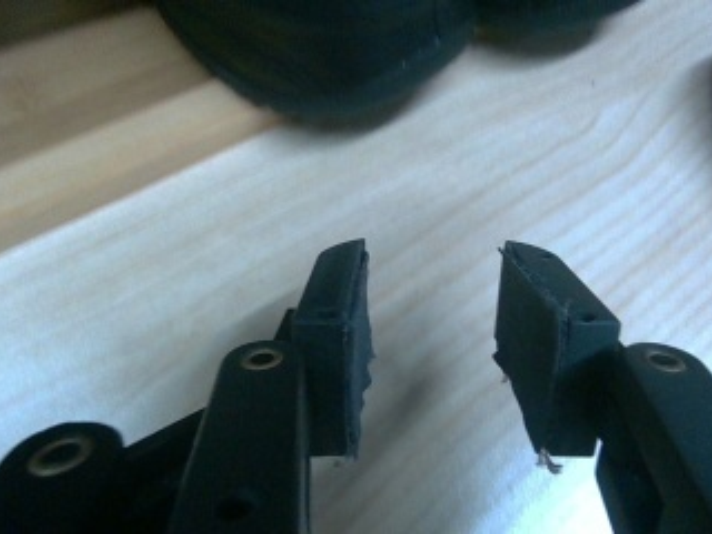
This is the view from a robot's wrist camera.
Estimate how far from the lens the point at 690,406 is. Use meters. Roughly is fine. Estimated at 0.06 meters.
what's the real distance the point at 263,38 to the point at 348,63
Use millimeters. That's roughly 27 millimeters.
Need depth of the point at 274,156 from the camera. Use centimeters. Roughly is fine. Approximately 16 centimeters.
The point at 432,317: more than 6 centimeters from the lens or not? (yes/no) yes
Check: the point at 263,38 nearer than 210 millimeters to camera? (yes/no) yes
